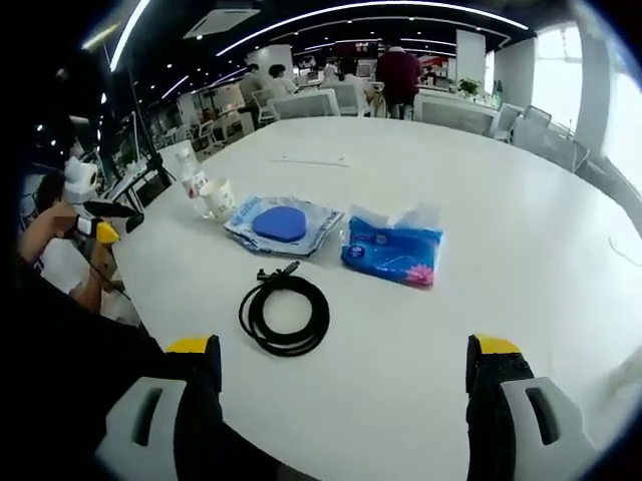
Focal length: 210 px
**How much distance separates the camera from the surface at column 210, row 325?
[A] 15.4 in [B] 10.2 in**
B

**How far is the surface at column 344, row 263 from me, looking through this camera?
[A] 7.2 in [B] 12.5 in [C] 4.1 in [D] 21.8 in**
B

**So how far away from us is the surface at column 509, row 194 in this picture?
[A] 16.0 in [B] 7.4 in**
A

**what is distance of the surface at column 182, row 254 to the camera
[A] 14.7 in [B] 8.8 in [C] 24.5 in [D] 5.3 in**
A

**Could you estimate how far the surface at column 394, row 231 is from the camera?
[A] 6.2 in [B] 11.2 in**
B

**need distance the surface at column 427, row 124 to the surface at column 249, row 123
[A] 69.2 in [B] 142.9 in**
B

